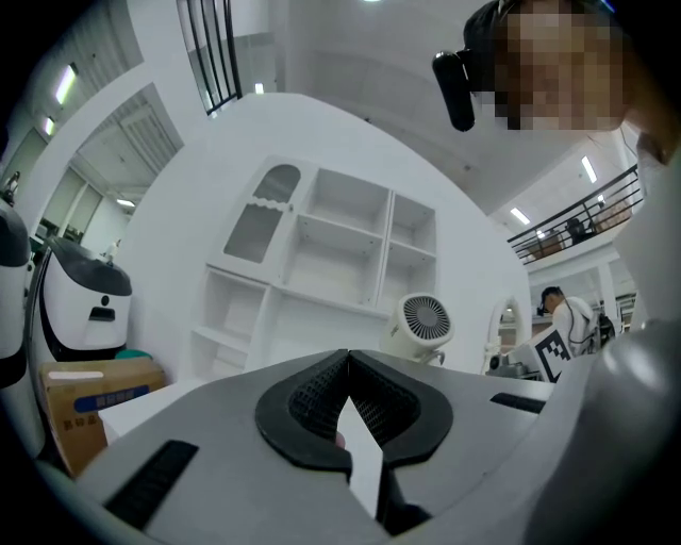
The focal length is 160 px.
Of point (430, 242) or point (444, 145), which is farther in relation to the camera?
point (444, 145)

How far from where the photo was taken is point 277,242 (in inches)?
22.96

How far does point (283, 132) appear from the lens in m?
1.071

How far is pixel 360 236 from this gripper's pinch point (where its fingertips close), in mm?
641

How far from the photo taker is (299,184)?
669 millimetres

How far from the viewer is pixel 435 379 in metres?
0.064

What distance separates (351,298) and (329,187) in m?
0.626

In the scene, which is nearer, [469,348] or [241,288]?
[241,288]

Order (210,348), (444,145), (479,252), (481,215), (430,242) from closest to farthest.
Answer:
(210,348), (430,242), (479,252), (481,215), (444,145)

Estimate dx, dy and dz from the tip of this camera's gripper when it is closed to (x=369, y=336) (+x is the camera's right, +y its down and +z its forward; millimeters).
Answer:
(131, 285, 694)

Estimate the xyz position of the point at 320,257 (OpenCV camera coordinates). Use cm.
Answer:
(-12.1, -8.4, 85.7)

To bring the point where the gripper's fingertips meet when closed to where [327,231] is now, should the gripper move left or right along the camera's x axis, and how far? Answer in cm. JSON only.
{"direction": "left", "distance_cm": 8.2}

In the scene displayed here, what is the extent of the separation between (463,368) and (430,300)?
3.730 feet

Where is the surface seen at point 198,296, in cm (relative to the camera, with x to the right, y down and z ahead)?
(-56.0, 9.2, 49.5)

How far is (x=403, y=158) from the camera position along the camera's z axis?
1.247m

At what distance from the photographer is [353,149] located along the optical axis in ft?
3.749

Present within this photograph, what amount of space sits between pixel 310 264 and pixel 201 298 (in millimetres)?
524

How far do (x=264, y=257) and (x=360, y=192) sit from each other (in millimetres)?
608

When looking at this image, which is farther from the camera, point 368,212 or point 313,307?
point 368,212

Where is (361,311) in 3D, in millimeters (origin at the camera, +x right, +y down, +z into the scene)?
(76, 163, 661)

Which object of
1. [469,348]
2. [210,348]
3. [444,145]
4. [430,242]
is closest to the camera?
[210,348]

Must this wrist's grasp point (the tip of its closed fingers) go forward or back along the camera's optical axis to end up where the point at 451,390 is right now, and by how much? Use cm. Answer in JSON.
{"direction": "back", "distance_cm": 5.7}

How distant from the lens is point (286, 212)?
62.2 cm

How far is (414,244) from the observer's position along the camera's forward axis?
0.946m

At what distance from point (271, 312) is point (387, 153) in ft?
5.013

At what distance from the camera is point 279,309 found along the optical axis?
763 millimetres

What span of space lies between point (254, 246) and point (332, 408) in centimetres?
61.8
